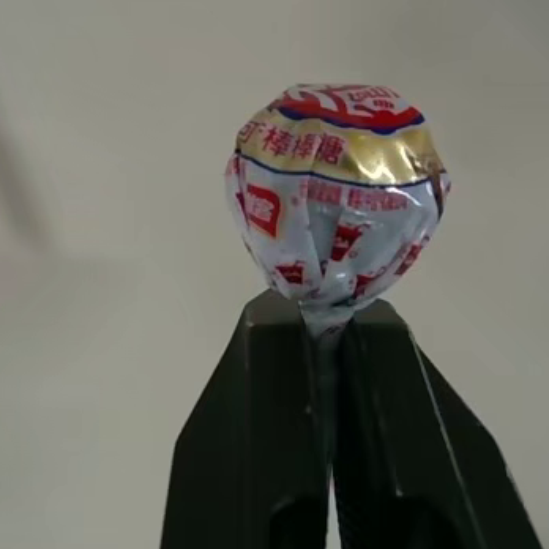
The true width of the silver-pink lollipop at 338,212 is three centimetres.
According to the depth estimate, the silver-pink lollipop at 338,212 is seven centimetres from the camera.
